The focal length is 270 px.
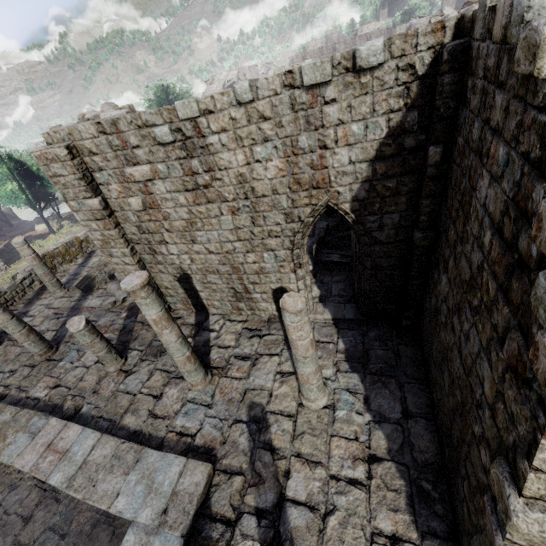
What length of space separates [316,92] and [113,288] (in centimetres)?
1211

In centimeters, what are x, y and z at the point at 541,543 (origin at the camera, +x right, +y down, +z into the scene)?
(249, 251, 254)

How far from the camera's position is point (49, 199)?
28250mm

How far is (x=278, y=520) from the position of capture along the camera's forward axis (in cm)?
527

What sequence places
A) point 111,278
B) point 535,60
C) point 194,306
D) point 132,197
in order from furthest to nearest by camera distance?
point 111,278, point 194,306, point 132,197, point 535,60

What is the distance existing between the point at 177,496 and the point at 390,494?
169 inches

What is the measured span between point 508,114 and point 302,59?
53777 millimetres

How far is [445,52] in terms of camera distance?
14.3ft

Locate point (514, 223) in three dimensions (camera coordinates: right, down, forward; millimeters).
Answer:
(2407, -490, 2727)

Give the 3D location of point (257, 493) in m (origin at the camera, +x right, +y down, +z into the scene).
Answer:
(-0.33, 4.59, 5.69)

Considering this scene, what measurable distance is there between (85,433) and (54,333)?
6429mm

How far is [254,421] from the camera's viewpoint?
6883 mm

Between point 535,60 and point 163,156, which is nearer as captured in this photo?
point 535,60

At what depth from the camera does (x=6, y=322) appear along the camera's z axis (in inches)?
364

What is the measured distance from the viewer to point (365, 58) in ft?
15.8

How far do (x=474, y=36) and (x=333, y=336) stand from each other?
23.3 ft

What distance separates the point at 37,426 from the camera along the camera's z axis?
7.70m

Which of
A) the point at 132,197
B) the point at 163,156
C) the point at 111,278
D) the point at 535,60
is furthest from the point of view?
the point at 111,278

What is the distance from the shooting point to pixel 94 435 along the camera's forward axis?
7133 millimetres

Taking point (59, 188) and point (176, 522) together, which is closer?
point (176, 522)

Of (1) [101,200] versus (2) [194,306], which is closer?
(1) [101,200]

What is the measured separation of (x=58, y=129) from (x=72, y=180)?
1.31 m

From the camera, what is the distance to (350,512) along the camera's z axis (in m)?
5.16
